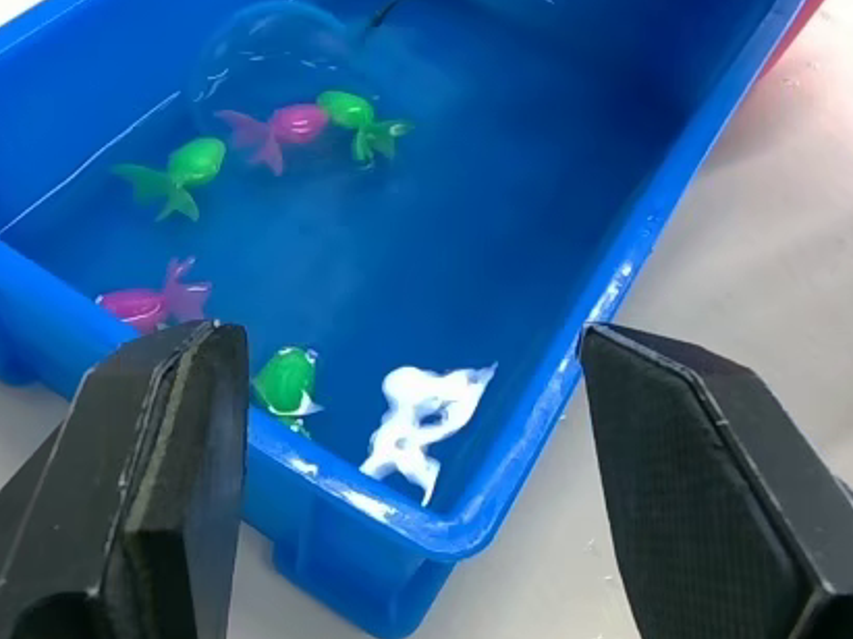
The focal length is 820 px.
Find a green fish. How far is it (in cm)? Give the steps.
Pixel: (191, 164)
Endpoints: (169, 158), (190, 219)
Size in the image = √((190 - 169)² + (219 - 158)²) = 65 px
Real size ≈ 2.1 cm
Depth = focal length × real size / size in the image = 820 × 2.1 / 65 = 26.5 cm
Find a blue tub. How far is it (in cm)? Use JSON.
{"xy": [349, 266], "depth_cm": 27.2}
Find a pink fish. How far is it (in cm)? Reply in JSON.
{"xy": [297, 123], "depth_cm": 28.9}
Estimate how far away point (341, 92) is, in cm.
30.4
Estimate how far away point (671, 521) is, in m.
0.07
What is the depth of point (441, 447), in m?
0.24
